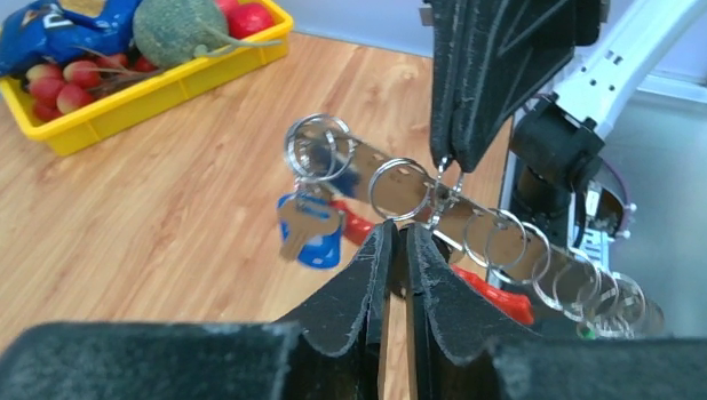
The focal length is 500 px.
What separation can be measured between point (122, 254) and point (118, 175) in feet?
0.40

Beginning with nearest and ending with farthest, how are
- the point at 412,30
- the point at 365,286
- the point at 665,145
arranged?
the point at 365,286
the point at 665,145
the point at 412,30

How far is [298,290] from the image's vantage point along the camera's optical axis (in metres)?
0.54

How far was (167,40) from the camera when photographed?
0.65 m

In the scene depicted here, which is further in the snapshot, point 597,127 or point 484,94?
point 597,127

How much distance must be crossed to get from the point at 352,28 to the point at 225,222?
0.45m

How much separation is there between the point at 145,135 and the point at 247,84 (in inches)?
6.20

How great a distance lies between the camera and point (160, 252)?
1.894 ft

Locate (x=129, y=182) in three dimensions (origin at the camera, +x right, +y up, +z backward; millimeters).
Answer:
(-275, 23, -639)

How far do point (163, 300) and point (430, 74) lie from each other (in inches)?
18.73

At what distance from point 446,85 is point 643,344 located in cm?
12.8

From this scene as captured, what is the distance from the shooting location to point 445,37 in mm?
152

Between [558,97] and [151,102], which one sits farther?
[151,102]

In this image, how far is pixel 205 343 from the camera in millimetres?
34

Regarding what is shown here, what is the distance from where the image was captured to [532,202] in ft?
1.84

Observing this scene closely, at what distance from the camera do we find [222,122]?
69.6 cm

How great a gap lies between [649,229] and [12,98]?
79.5 centimetres

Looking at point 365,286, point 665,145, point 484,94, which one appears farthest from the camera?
point 665,145

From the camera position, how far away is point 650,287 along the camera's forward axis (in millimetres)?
516

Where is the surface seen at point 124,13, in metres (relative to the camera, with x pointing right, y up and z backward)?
(-0.305, 0.251, -0.678)

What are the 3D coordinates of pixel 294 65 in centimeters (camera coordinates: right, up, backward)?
(-8.9, 20.7, -76.5)

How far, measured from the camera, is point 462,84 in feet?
0.49

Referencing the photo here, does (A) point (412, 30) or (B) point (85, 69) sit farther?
(A) point (412, 30)
